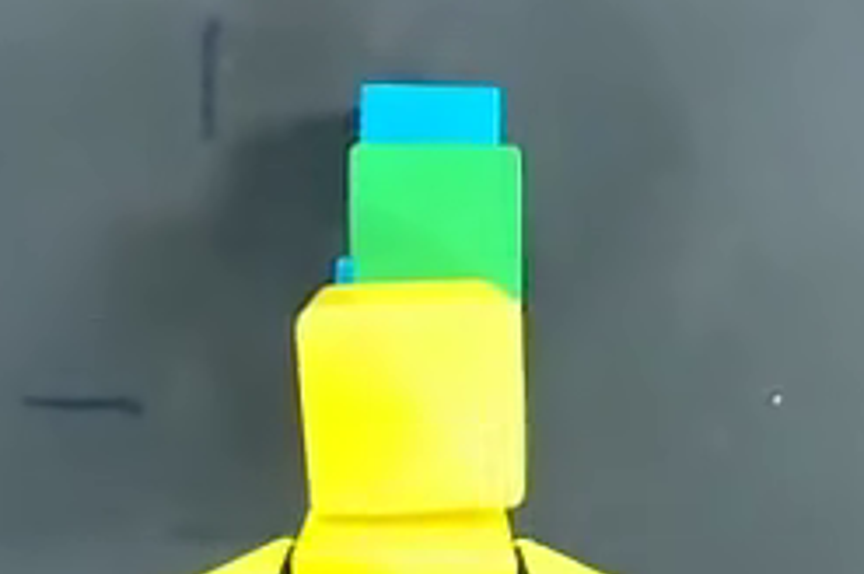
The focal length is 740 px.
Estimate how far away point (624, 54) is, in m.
0.184
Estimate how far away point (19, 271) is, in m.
0.186
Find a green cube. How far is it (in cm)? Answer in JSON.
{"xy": [432, 204], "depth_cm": 12.7}
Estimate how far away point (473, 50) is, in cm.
18.4
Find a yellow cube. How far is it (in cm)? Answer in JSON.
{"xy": [411, 362], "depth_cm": 9.9}
